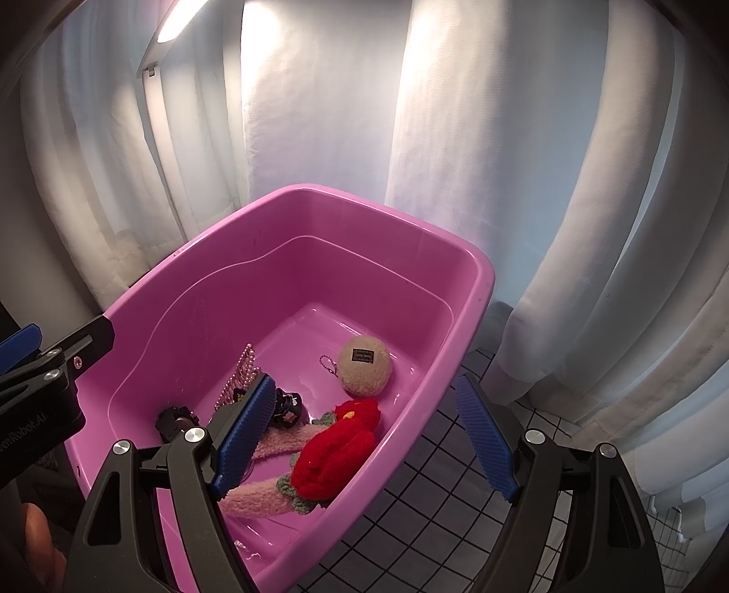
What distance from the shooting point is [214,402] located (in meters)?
0.313

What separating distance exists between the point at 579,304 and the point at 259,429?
0.851 feet

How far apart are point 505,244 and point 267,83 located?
0.291 metres

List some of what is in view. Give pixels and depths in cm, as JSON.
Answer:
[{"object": "beige plush ball", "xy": [365, 365], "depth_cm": 32.9}, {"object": "gridded counter", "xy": [433, 493], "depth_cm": 26.2}, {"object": "red knitted flower", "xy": [337, 449], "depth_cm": 13.9}]

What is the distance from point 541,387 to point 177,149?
660 mm

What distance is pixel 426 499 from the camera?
25.8 cm

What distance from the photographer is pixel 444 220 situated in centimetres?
24.5

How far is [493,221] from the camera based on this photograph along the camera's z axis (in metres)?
0.212

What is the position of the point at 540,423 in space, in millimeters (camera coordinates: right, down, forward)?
(241, 156, 311)

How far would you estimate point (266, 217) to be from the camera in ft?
0.955

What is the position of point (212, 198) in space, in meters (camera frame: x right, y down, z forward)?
(-0.307, -0.224, 0.471)

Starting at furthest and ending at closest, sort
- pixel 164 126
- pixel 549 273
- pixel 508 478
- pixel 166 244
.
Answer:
pixel 166 244, pixel 164 126, pixel 549 273, pixel 508 478

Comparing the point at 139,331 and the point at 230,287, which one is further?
the point at 230,287

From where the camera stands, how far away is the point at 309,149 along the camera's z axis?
11.55 inches

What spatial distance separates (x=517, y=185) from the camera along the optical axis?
0.596 feet

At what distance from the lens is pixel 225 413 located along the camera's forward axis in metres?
0.082

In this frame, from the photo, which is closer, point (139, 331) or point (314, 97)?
point (139, 331)

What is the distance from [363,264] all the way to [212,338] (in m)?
0.201
